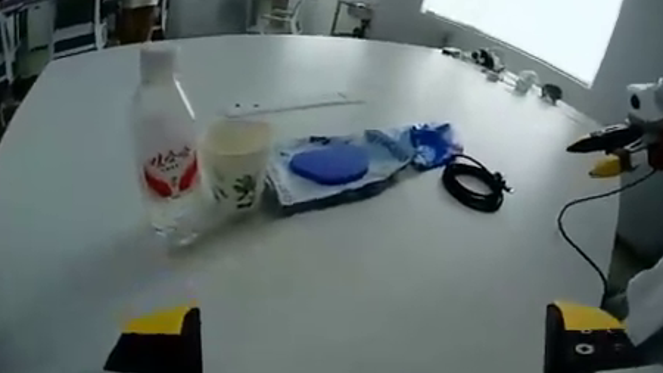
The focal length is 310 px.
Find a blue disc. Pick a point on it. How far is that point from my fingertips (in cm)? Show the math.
Where the fingertips would meet: at (367, 293), depth ≈ 12.4 cm
Blue disc: at (332, 165), depth ≈ 39.5 cm
Forward = object depth − fingertip depth = 39.5 − 12.4 = 27.1 cm
Right of the fingertips ≈ -5.0 cm
Down from the fingertips ≈ -6.1 cm
Straight-line distance = √(forward² + right² + down²) = √(27.1² + (-5.0)² + (-6.1)²) = 28.2 cm
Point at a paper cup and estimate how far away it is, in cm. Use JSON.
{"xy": [234, 146], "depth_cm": 26.7}
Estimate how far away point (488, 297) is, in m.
0.291
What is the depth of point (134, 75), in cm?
50.5
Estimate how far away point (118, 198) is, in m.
0.257
